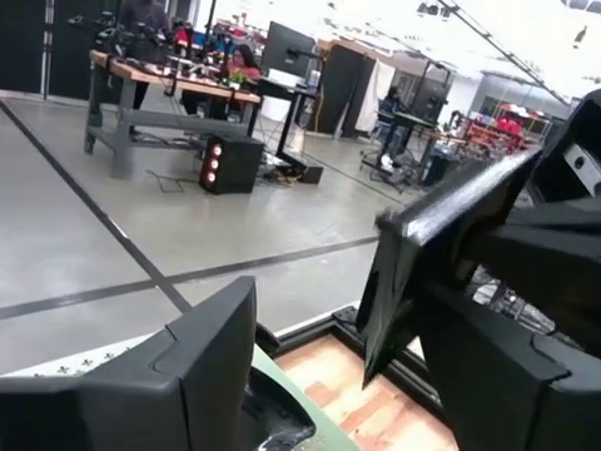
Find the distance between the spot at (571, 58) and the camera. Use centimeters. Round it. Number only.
460
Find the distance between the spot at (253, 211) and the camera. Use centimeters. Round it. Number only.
354
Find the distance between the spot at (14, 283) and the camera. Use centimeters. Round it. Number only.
184
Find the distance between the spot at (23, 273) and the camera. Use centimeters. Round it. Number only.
193
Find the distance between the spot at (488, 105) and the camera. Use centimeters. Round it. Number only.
520
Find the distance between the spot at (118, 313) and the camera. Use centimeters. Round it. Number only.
186
